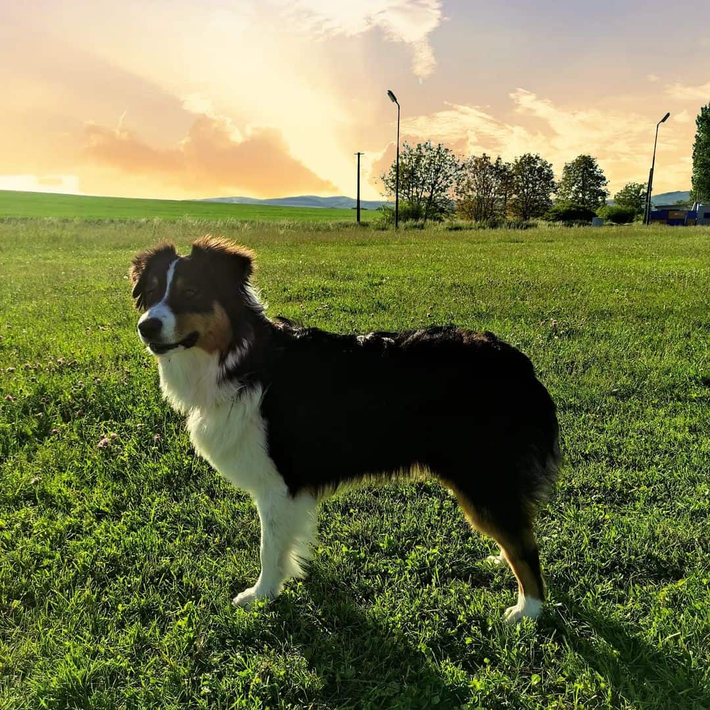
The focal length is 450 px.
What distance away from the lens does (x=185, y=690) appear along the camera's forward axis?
232cm

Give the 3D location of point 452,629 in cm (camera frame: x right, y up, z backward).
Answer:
(57, -160, -265)

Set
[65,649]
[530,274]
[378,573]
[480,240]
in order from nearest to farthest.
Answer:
1. [65,649]
2. [378,573]
3. [530,274]
4. [480,240]

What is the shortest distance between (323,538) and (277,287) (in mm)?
7997

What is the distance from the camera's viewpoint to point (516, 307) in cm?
862

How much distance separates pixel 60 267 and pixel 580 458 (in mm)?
14930

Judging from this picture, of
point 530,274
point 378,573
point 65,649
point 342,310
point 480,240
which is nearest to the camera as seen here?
point 65,649

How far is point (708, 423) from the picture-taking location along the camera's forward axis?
4.66 m

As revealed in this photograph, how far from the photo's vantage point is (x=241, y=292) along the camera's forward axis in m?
2.87

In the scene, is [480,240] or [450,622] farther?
[480,240]

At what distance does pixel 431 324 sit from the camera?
7586 mm

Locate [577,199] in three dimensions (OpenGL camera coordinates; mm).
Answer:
(33673, 23526, -68812)

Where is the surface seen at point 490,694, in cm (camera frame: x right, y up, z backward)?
(69, -172, -230)

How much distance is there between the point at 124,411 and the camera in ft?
16.0

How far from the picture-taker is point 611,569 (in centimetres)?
303

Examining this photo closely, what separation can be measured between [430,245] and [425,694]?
19637mm

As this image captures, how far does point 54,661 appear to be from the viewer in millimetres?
2406

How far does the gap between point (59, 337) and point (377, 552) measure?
247 inches

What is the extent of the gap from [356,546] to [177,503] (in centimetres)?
149

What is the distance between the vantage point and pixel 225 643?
2.60 metres

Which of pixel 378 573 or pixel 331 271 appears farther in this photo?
pixel 331 271

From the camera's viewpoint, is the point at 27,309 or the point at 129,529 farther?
the point at 27,309

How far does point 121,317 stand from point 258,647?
702 cm
